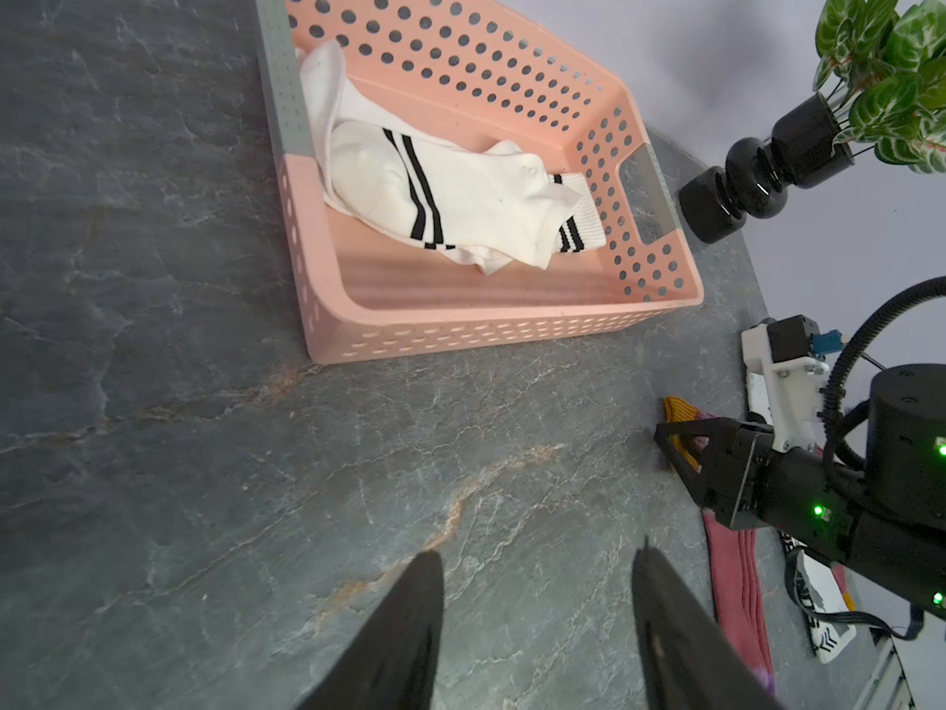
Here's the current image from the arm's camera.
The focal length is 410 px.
* **the pink basket at (491, 80) depth (from camera) (inches):** 12.7
* **lateral gap to the pink basket at (491, 80) (inches; positive means right):** -1.2
* **EE-frame vertical error the pink basket at (491, 80) (inches; positive means up):** 4.6
